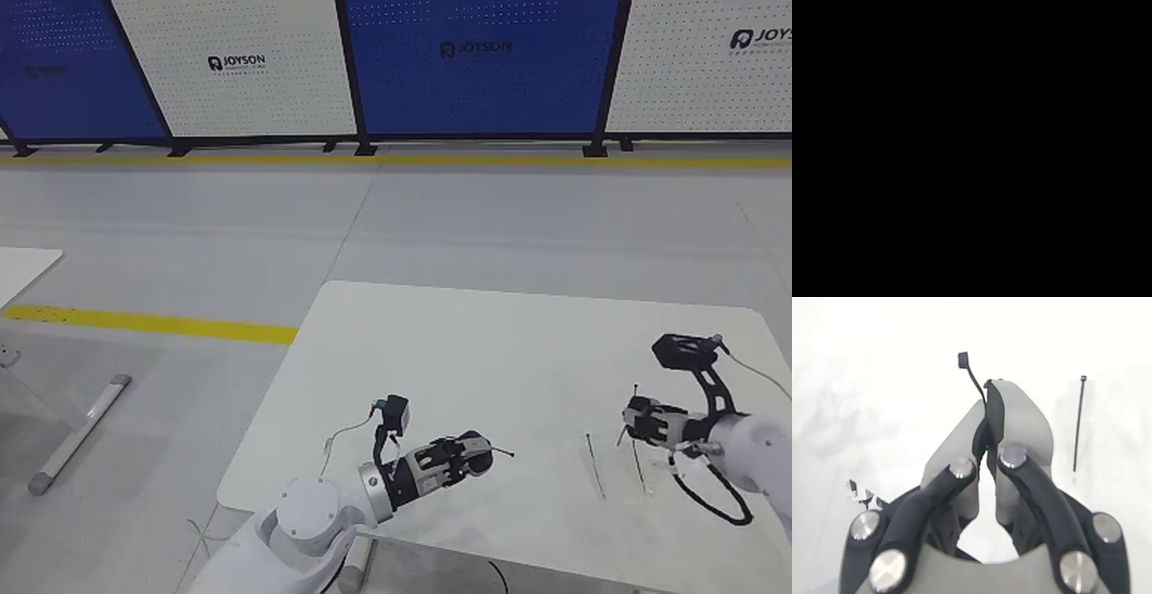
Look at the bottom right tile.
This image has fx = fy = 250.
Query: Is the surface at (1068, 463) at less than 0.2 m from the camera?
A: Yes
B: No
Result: B: No
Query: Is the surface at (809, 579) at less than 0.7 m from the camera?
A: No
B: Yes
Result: A: No
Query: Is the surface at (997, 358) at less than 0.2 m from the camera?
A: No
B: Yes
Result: A: No
